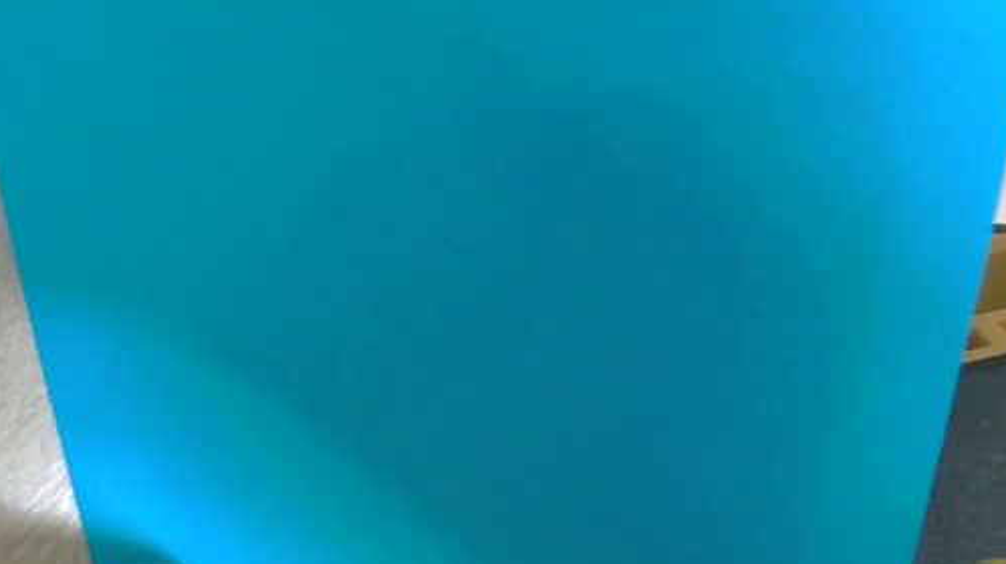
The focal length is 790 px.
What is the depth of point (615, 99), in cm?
7.3
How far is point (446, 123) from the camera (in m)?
0.075
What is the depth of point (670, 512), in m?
0.089
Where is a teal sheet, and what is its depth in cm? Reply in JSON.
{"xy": [498, 206], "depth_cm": 7.7}
